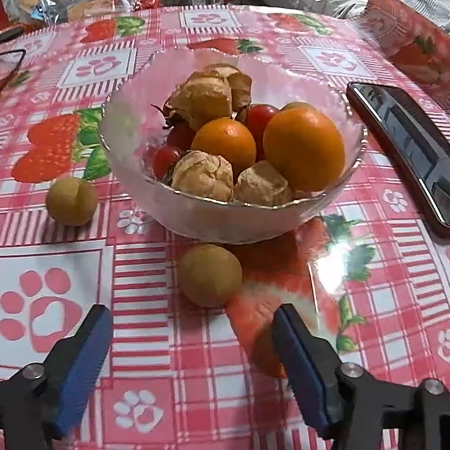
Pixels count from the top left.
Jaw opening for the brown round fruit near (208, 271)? 25 mm
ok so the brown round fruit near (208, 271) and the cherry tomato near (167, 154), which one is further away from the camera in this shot the cherry tomato
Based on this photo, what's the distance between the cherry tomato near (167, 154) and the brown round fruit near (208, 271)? 69 mm
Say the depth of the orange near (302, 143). 108 mm
